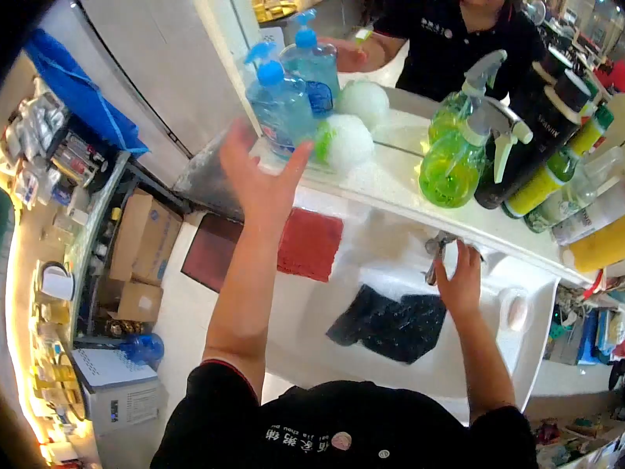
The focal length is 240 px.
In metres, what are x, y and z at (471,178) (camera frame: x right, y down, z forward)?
(0.229, -0.084, 0.288)

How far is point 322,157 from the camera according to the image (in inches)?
12.23

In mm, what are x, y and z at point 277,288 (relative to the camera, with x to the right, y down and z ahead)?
(-81, 123, 541)

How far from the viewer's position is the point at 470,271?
1.142ft

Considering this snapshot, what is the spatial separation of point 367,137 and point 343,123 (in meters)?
0.042

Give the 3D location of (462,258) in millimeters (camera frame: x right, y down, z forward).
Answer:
(267, 43, 368)

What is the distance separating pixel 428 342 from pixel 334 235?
409mm

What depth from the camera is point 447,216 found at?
314 millimetres

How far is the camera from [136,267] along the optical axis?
1389 mm

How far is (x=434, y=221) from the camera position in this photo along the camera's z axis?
12.95 inches

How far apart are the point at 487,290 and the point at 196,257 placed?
1.755 m

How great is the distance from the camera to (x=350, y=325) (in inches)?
24.36

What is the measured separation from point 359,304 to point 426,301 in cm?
19.9

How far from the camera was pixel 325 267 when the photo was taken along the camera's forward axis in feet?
1.825

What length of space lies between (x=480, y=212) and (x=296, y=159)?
27.6 centimetres

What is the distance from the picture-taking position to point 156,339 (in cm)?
141.0

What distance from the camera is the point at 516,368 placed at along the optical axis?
389mm

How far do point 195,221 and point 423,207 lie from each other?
168.8 centimetres
